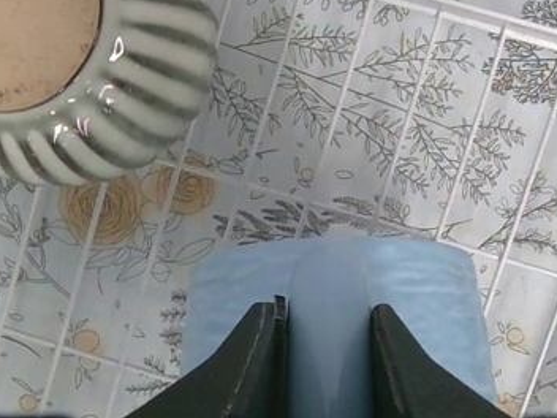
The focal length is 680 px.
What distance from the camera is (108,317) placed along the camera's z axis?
327mm

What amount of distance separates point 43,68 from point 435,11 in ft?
0.58

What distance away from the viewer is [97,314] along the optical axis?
12.90 inches

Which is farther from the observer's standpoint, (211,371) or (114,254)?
(114,254)

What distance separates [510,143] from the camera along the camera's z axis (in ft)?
0.98

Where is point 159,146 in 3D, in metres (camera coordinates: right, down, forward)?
(-0.038, -0.020, 0.226)

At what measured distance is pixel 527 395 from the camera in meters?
0.30

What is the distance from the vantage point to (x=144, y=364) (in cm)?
32.6

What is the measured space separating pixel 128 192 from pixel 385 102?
4.91 inches

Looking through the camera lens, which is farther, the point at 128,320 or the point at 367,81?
the point at 128,320

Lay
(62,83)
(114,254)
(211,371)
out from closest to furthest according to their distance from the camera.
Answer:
(211,371), (62,83), (114,254)

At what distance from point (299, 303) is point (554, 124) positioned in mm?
213

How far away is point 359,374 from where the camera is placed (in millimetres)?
120

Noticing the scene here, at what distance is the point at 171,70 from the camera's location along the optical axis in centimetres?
20.5

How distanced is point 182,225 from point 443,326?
0.598 ft

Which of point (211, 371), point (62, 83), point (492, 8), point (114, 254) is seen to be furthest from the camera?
point (114, 254)

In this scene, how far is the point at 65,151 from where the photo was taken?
20.4 cm

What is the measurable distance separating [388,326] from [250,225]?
197mm

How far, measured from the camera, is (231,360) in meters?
0.11

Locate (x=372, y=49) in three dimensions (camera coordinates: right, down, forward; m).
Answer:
(0.043, -0.071, 0.304)

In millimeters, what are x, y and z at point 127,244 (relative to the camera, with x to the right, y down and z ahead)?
(-69, 17, 324)

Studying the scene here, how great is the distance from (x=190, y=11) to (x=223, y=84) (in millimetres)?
107

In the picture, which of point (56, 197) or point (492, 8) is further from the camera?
point (56, 197)
